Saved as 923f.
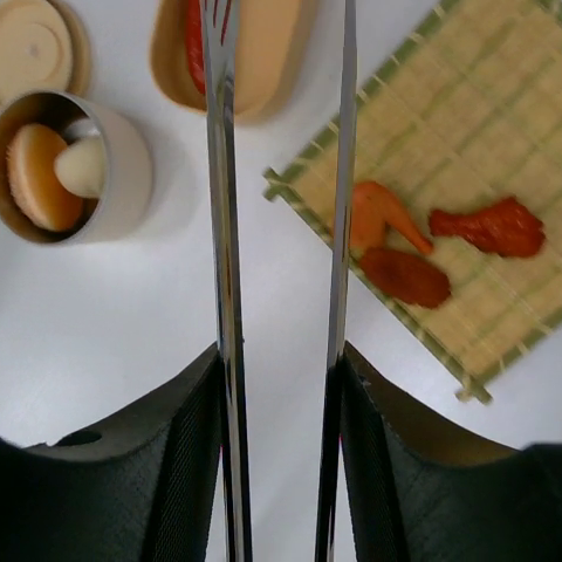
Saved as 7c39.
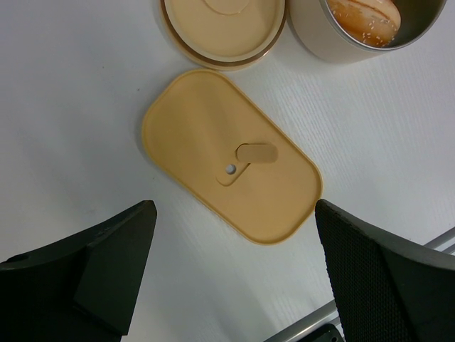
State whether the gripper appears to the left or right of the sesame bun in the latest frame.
Left.

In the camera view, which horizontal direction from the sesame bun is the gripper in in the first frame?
Right.

